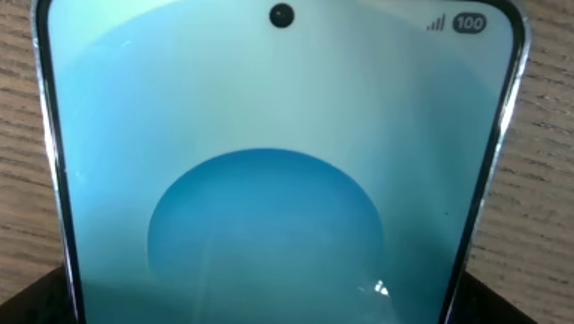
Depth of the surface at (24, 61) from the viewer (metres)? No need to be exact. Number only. 0.08
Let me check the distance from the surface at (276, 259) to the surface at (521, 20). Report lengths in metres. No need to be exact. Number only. 0.05
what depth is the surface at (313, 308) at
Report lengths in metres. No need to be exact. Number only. 0.09
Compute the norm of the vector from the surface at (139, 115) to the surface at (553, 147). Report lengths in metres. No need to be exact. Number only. 0.07
